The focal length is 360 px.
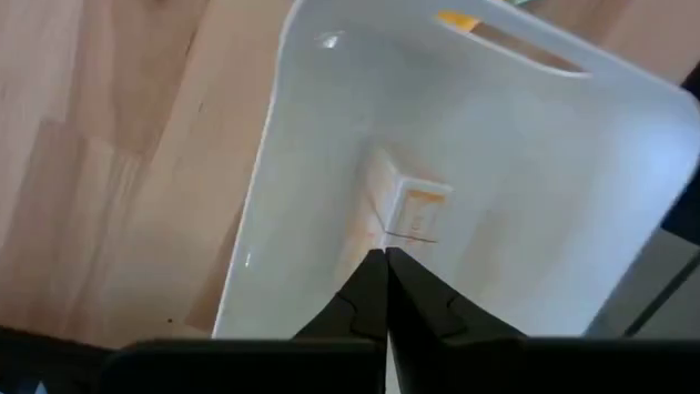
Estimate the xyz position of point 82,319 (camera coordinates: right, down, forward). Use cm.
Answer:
(-14.3, 6.5, 19.0)

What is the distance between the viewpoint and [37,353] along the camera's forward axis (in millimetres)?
181

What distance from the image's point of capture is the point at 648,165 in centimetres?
12.4

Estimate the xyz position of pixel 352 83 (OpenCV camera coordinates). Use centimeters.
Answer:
(0.1, -5.2, 16.5)

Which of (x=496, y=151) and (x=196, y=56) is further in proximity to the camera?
(x=496, y=151)

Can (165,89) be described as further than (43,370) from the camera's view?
No

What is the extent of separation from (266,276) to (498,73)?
15.9 cm

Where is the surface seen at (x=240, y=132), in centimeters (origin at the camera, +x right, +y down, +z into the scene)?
(-5.1, -3.0, 16.6)

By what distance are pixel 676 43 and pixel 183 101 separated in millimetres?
253

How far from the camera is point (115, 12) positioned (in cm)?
14.0

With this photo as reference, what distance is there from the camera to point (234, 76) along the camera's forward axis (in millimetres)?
157

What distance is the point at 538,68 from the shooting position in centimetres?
17.7

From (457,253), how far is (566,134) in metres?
0.089

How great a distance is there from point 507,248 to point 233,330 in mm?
170

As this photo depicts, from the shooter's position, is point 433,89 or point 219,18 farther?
point 433,89

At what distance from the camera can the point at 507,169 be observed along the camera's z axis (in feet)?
0.650

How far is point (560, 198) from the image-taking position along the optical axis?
0.210 metres

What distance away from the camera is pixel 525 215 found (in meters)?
0.212

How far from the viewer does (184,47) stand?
14.9 centimetres

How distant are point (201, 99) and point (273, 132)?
0.111ft
